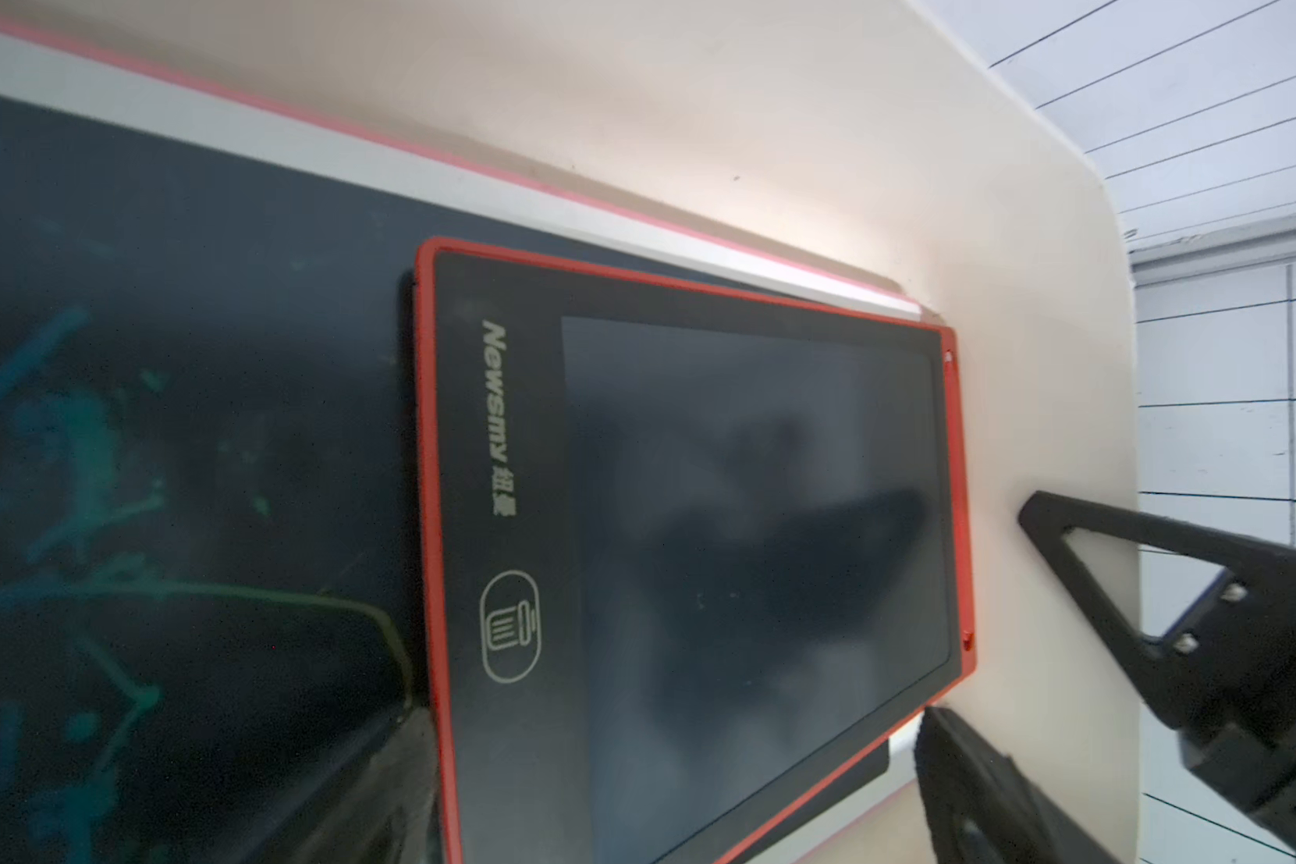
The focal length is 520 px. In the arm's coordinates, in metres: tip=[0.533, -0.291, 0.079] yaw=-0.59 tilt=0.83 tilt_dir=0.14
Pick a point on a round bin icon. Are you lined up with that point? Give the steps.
Round bin icon: at (512, 625)
Where the gripper would land if it went straight down: (581, 680)
Gap right in the image ≈ -0.016 m
Gap up in the image ≈ 0.015 m
Image right, in the arm's axes = (cos(yaw), sin(yaw)) = (cos(-0.59), sin(-0.59)) = (0.831, -0.556)
Image up, in the arm's axes = (-sin(yaw), cos(yaw)) = (0.556, 0.831)
Move = gap right · image right + gap up · image up = -0.016 · (0.831, -0.556) + 0.015 · (0.556, 0.831) = (-0.005, 0.021) m
Goal = tip + move = (0.533, -0.291) + (-0.005, 0.021) = (0.528, -0.270) m
Length of the move = √((-0.005)² + 0.021²) = 0.022 m
Lined up (within 0.02 m)? 0.022 ≥ 0.02, so no
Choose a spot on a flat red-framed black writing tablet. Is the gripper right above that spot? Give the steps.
Flat red-framed black writing tablet: at (699, 531)
Where the gripper would land if it went straight down: (581, 680)
Gap right in the image ≈ 0.035 m
Gap up in the image ≈ 0.028 m
Image right, in the arm's axes = (cos(yaw), sin(yaw)) = (cos(-0.59), sin(-0.59)) = (0.831, -0.556)
Image up, in the arm's axes = (-sin(yaw), cos(yaw)) = (0.556, 0.831)
Move = gap right · image right + gap up · image up = 0.035 · (0.831, -0.556) + 0.028 · (0.556, 0.831) = (0.045, 0.004) m
Goal = tip + move = (0.533, -0.291) + (0.045, 0.004) = (0.578, -0.287) m
Length of the move = √(0.045² + 0.004²) = 0.045 m
Lined up (within 0.02 m)? 0.045 ≥ 0.02, so no
